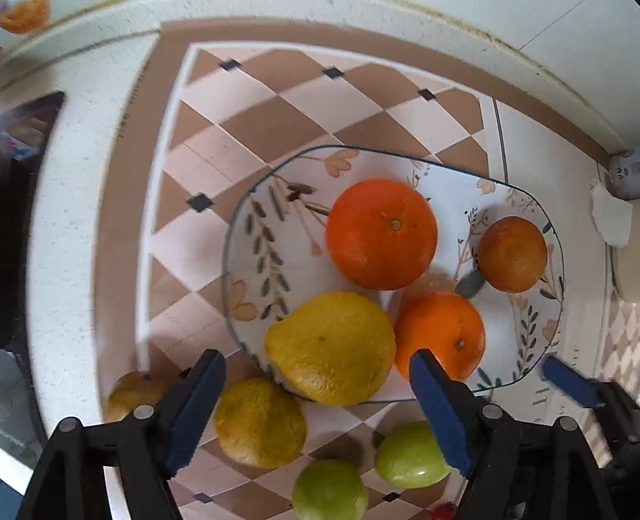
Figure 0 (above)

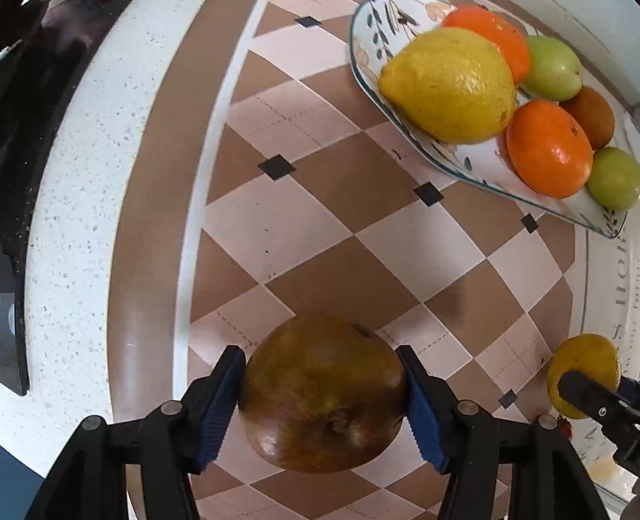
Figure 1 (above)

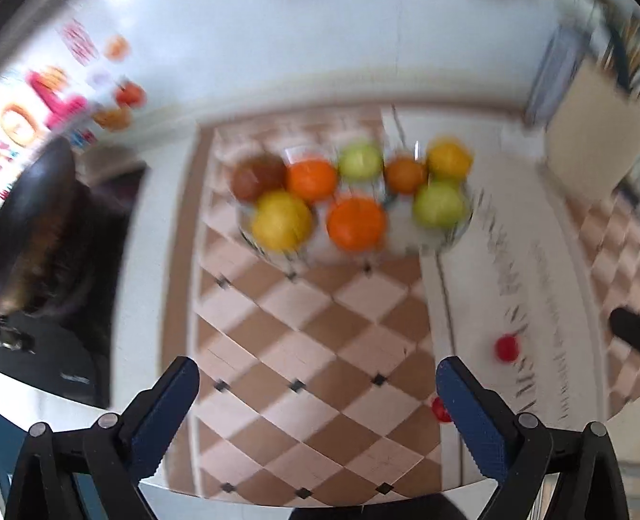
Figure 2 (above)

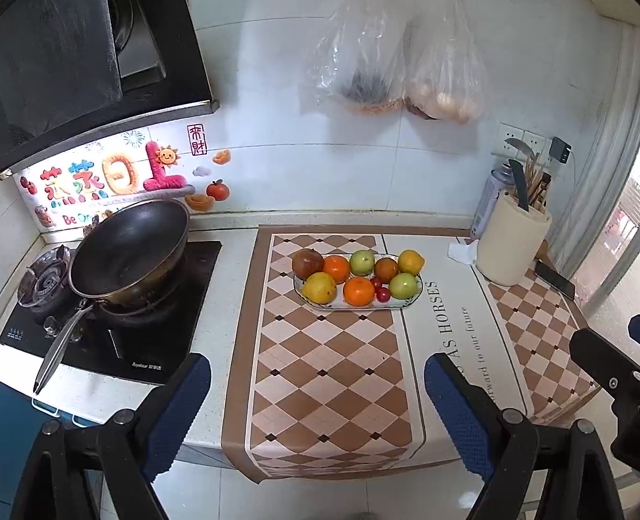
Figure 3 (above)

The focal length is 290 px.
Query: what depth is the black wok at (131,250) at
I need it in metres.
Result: 0.609 m.
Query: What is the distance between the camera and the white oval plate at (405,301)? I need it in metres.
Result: 0.583 m.
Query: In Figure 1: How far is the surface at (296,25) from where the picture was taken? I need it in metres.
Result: 0.151 m.
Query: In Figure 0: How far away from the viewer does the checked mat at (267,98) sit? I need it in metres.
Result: 0.192 m.
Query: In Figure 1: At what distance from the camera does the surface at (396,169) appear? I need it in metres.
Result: 0.150 m.
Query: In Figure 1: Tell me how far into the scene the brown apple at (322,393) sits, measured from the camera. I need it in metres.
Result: 0.081 m.
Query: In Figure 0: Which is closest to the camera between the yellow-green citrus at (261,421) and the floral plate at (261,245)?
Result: The yellow-green citrus.
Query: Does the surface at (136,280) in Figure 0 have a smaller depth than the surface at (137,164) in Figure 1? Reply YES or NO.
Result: NO.
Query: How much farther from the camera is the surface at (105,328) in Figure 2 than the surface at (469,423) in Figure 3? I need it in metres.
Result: 0.245 m.
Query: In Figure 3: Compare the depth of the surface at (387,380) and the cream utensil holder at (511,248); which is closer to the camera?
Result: The surface at (387,380).
